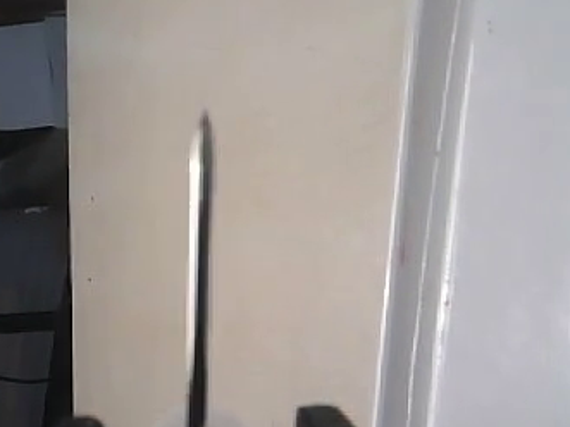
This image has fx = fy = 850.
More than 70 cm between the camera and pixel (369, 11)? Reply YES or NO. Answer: NO
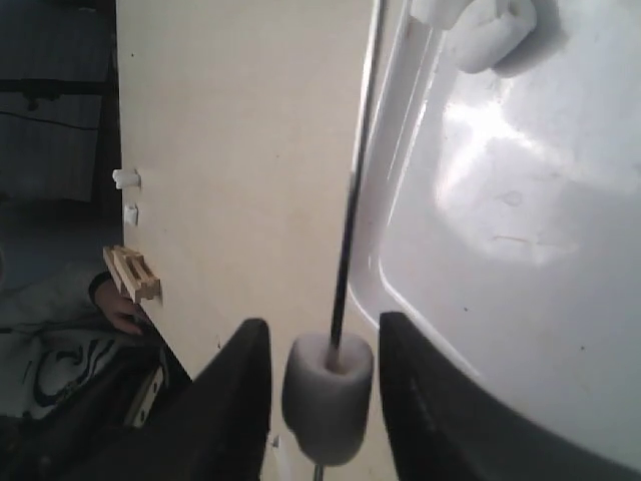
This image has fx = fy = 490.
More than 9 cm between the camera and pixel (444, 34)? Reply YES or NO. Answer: YES
